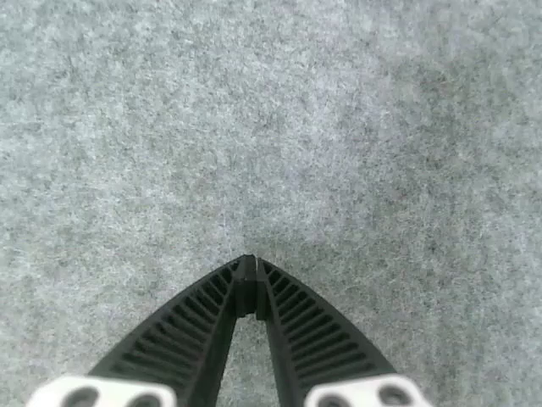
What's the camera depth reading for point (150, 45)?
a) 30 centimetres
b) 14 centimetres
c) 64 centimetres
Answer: b) 14 centimetres
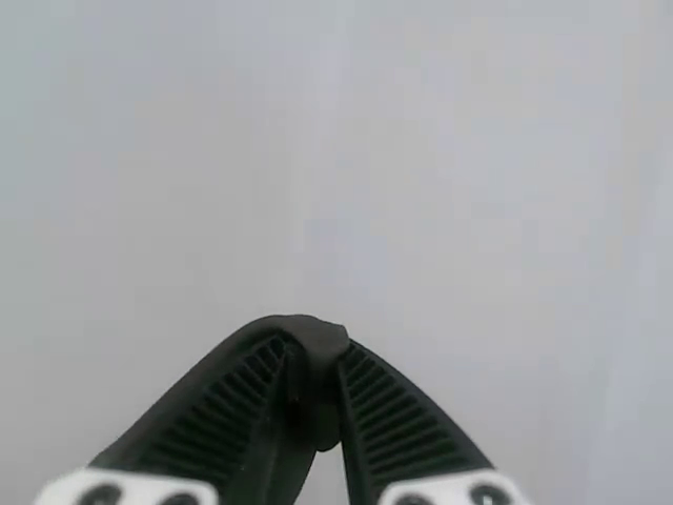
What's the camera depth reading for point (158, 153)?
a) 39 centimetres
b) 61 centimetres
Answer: a) 39 centimetres
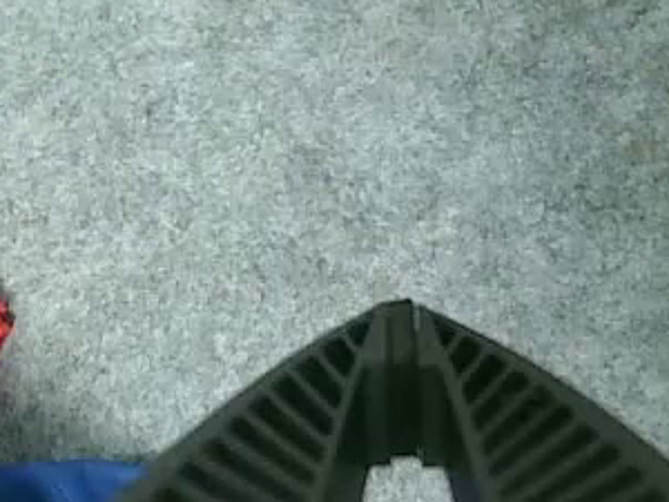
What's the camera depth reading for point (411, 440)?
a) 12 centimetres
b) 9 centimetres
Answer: a) 12 centimetres
